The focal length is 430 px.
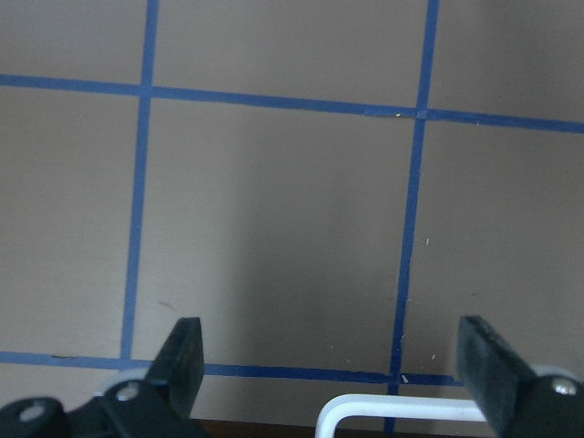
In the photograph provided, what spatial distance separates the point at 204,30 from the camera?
372 millimetres

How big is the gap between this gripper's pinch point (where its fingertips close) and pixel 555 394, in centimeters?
7.8

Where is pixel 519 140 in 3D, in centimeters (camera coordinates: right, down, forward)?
(20.0, -7.1, 38.8)

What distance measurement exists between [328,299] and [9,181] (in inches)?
11.65

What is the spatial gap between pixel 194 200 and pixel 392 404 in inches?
9.17

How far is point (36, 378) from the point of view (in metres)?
0.372

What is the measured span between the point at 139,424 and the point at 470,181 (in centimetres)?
36.3

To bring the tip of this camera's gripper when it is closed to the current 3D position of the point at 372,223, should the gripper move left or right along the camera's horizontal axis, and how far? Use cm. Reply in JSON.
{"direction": "right", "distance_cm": 5.4}

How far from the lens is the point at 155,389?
0.104 meters

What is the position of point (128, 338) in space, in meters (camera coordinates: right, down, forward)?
(-0.151, 0.107, 0.375)

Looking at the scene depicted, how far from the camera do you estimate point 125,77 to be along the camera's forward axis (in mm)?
370

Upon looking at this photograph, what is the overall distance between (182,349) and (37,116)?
338mm

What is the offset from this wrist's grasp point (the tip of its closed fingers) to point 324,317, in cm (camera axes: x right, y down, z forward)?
(1.1, 5.0, 22.4)

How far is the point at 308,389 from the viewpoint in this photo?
384mm

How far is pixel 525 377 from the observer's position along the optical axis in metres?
0.107

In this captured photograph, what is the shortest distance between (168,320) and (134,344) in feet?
0.118

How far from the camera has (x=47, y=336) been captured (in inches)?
14.64

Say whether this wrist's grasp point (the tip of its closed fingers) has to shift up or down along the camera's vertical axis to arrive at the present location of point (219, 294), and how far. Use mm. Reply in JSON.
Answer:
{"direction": "down", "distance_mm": 29}

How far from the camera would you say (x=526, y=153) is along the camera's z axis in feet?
1.275

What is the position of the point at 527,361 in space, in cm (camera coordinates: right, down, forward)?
(21.1, 13.3, 39.4)

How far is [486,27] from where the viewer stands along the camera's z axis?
1.259ft

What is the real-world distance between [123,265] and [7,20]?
23.3 cm
